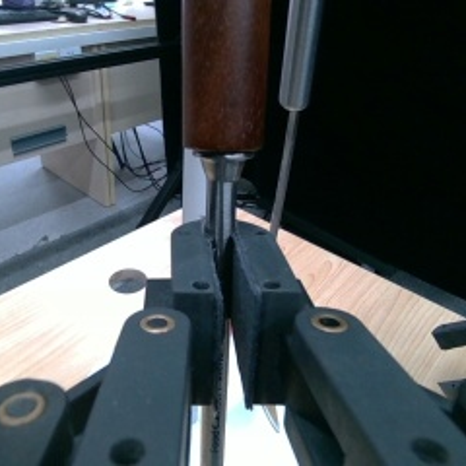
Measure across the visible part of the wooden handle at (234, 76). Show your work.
Physical size ≈ 1.8 cm
Edge pixels: (183, 76), (266, 76)
Size in pixels = 266 - 183 = 83 px
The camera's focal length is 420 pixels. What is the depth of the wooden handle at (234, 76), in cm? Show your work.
Depth = focal length · physical size / size in pixels = 420 · 1.8 / 83 = 9.1 cm
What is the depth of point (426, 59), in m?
1.006
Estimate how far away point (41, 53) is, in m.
1.332
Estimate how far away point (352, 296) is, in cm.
52.4
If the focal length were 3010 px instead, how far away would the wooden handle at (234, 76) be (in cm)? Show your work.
Depth = focal length · physical size / size in pixels = 3010 · 1.8 / 83 = 65.3 cm
